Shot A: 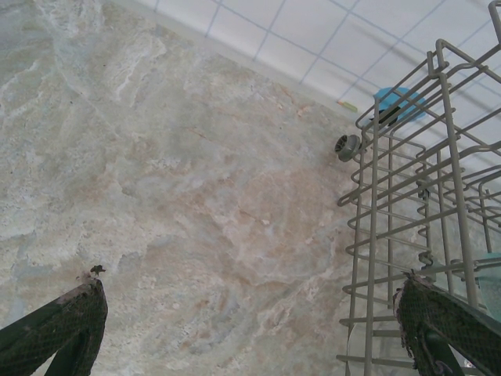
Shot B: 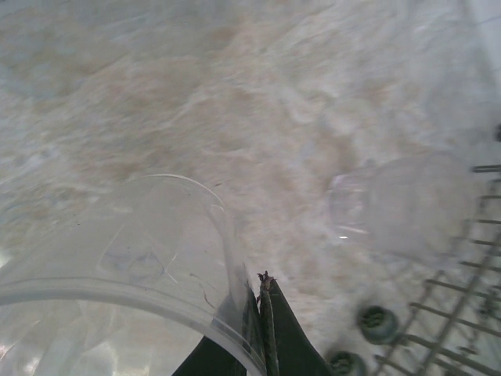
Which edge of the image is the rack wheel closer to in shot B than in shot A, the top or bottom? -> Bottom
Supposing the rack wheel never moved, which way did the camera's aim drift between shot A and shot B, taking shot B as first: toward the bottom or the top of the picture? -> The bottom
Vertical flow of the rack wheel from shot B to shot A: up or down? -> Up
